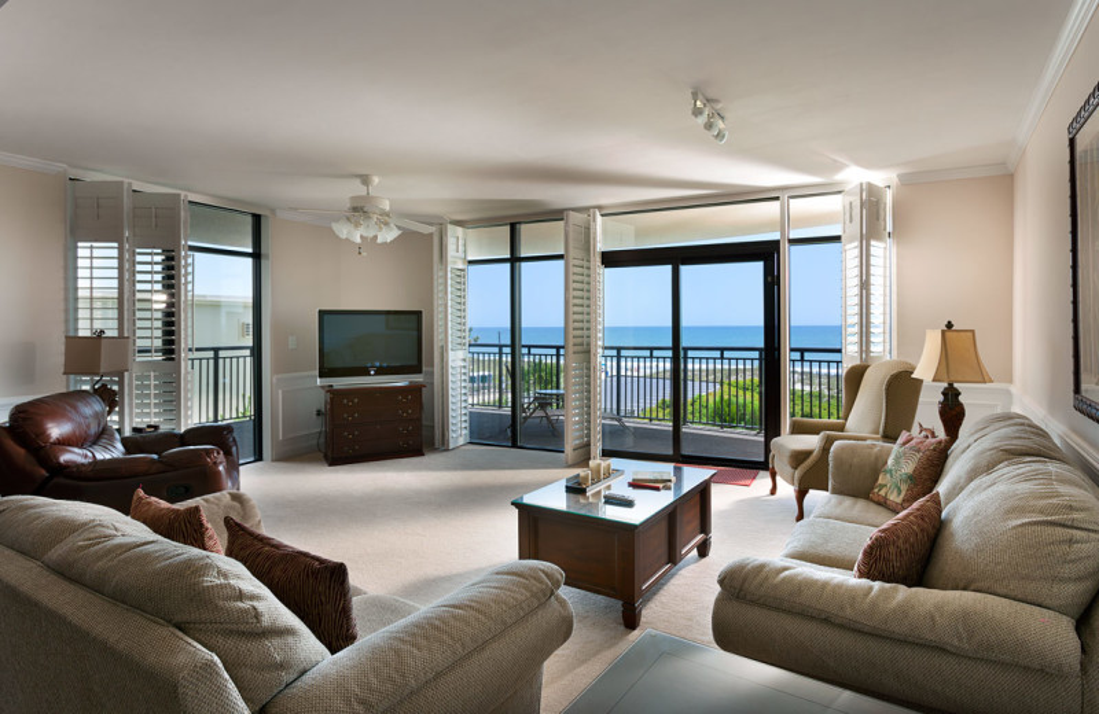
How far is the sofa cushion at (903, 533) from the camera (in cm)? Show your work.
Opposite edges: (933, 491), (899, 584)
Real span ≈ 25.9 cm
Span in pixels = √((933 − 899)² + (584 − 491)²) = 99 px
Focal length ≈ 610 px
Depth = focal length × real span ÷ span in pixels = 610 × 25.9 ÷ 99 = 159.6 cm
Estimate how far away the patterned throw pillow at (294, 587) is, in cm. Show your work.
Opposite edges: (224, 517), (357, 640)
Real span ≈ 38.2 cm
Span in pixels = √((357 − 224)² + (640 − 517)²) = 181 px
Depth = focal length × real span ÷ span in pixels = 610 × 38.2 ÷ 181 = 128.7 cm
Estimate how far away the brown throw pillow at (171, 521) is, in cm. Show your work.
Opposite edges: (129, 512), (220, 540)
Real span ≈ 22.9 cm
Span in pixels = √((220 − 129)² + (540 − 512)²) = 95 px
Depth = focal length × real span ÷ span in pixels = 610 × 22.9 ÷ 95 = 147.0 cm
